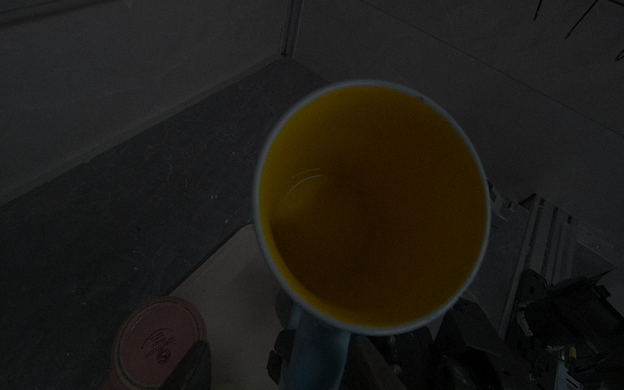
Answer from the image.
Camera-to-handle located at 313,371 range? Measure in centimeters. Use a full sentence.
The picture puts the handle located at 313,371 at a depth of 10.0 cm.
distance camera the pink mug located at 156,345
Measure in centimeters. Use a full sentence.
In camera coordinates, the pink mug located at 156,345 has a depth of 25.6 cm.
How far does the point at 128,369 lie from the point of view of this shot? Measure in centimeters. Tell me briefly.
The point at 128,369 is at a depth of 23.5 cm.
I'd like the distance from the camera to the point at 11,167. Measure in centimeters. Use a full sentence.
From where the picture was taken, the point at 11,167 is about 40.4 cm away.
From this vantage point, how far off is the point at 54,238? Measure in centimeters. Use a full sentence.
In camera coordinates, the point at 54,238 has a depth of 38.5 cm.
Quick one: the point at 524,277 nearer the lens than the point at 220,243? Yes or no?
no
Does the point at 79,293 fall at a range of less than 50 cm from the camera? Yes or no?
yes
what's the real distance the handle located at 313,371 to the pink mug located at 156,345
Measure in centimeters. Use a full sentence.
The distance of the handle located at 313,371 from the pink mug located at 156,345 is about 23.0 cm.
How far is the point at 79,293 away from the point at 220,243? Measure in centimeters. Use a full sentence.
The distance separating the point at 79,293 and the point at 220,243 is roughly 20.4 cm.
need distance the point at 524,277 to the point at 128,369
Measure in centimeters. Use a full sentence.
A straight line from the point at 524,277 to the point at 128,369 would be 62.7 cm long.
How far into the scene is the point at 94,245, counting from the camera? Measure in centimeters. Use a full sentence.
In camera coordinates, the point at 94,245 has a depth of 39.6 cm.
